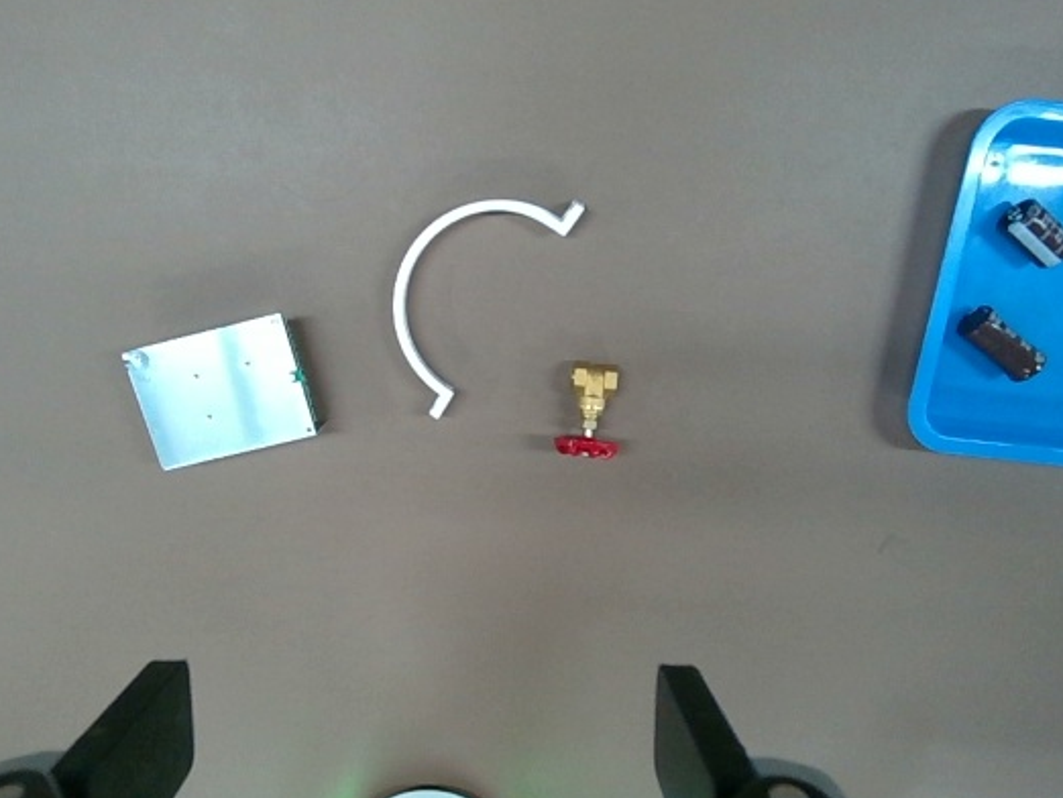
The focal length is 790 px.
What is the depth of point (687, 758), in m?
0.13
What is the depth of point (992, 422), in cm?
63.9
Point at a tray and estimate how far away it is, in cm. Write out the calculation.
Pixel: (1047, 151)
Edge pixels: (1013, 104), (1013, 459)
Size in the image = 459 − 104 = 355 px
Real size ≈ 26.6 cm
Distance = focal length × real size / size in the image = 790 × 26.6 / 355 = 59.2 cm
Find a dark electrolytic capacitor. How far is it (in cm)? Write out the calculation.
Pixel: (984, 328)
Edge pixels: (968, 313), (1034, 373)
Size in the image = √((1034 − 968)² + (373 − 313)²) = 89 px
Real size ≈ 6.7 cm
Distance = focal length × real size / size in the image = 790 × 6.7 / 89 = 59.5 cm
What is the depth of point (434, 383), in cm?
62.0
